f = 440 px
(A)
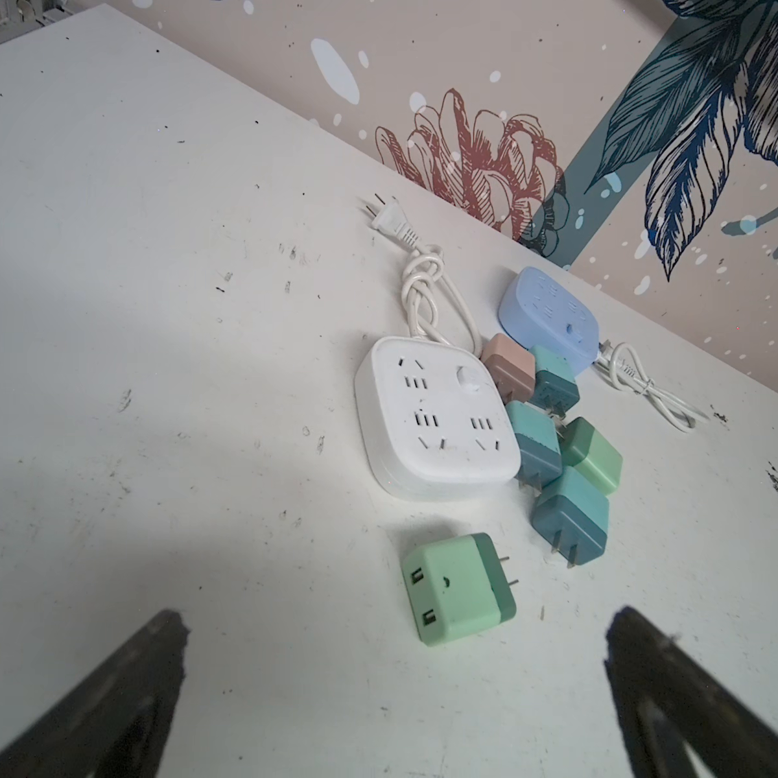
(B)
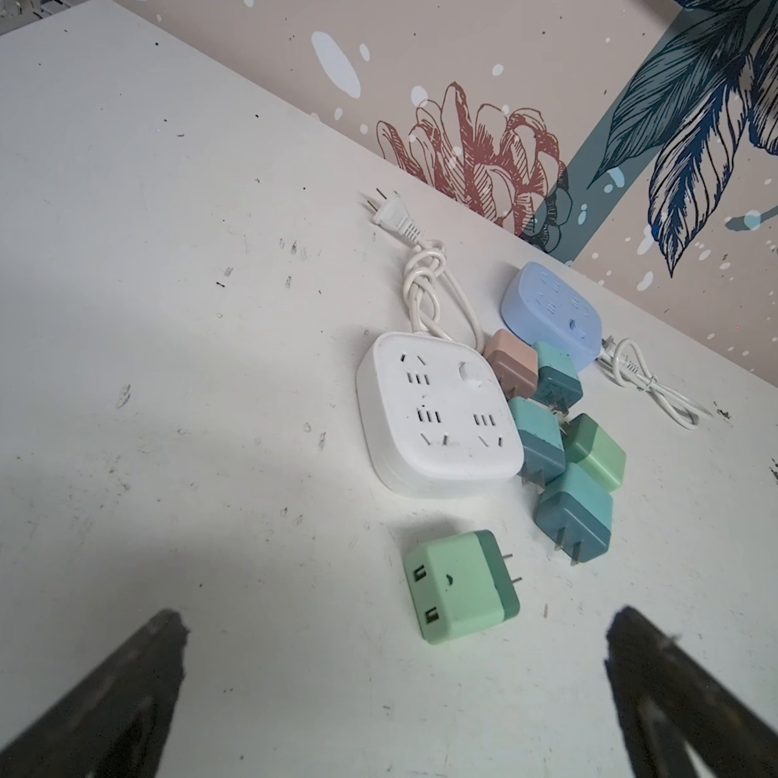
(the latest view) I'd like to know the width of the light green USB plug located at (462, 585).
4.9 centimeters

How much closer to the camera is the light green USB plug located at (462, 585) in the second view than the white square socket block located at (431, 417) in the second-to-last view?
5.2 centimeters

